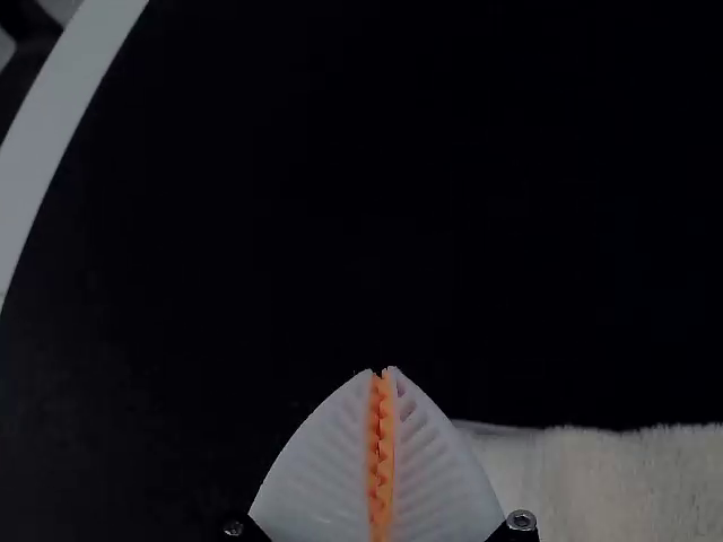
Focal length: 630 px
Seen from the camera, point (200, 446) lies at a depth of 31.7cm.
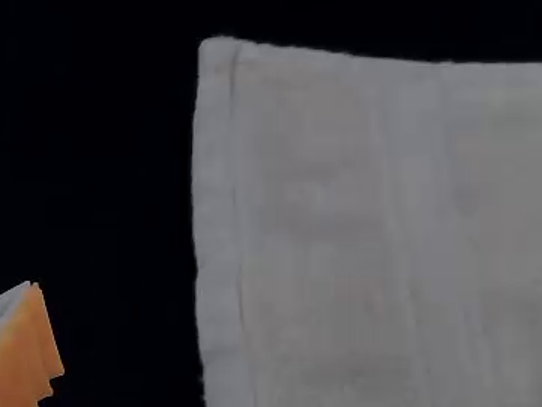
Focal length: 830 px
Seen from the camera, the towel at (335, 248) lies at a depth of 25.7cm.
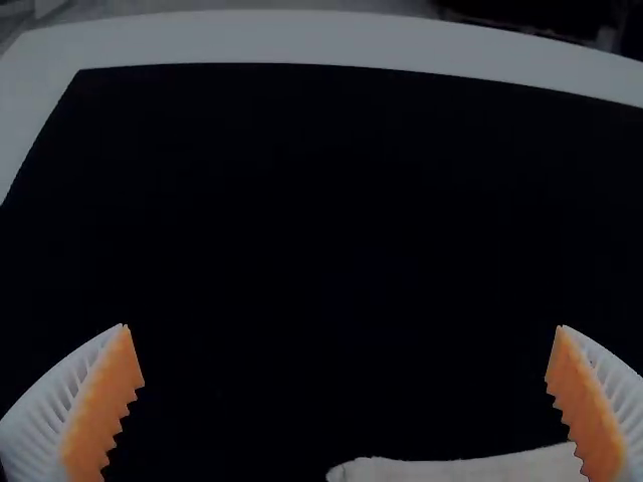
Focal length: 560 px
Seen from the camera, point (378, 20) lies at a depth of 87.6cm.
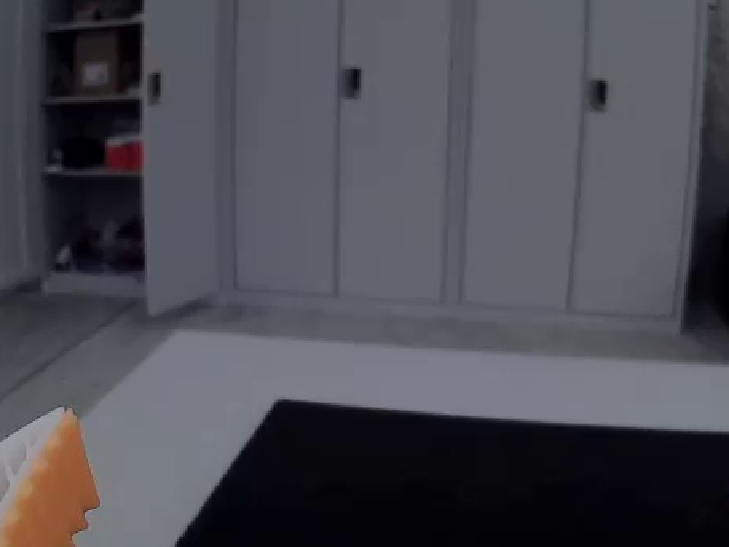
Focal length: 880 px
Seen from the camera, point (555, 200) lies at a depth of 344.2cm.
